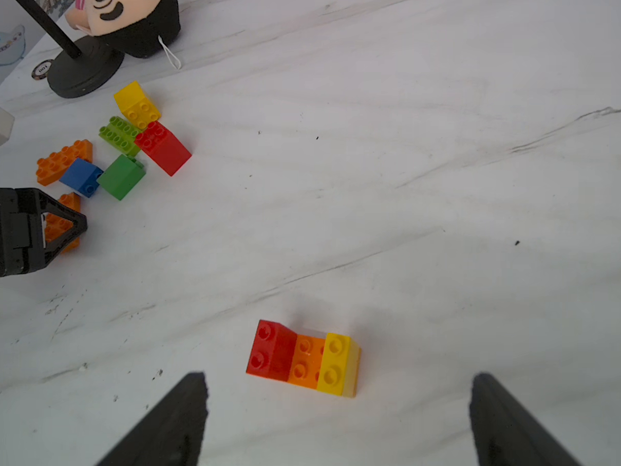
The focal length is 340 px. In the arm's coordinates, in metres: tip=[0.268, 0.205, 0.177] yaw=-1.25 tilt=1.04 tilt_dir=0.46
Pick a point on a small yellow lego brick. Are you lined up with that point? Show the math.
Small yellow lego brick: pixel (339, 362)
Spot straight below the gripper: (391, 420)
Error right in the image ≈ -0.027 m
Error up in the image ≈ 0.028 m
Image right, in the arm's axes = (cos(yaw), sin(yaw)) = (cos(-1.25), sin(-1.25)) = (0.315, -0.949)
Image up, in the arm's axes = (-sin(yaw), cos(yaw)) = (0.949, 0.315)
Move = error right × image right + error up × image up = -0.027 × (0.315, -0.949) + 0.028 × (0.949, 0.315) = (0.018, 0.034) m
Target = tip + move = (0.268, 0.205) + (0.018, 0.034) = (0.286, 0.239) m
Distance to move = √(0.018² + 0.034²) = 0.038 m
Lined up (within 0.02 m)? 0.038 ≥ 0.02, so no
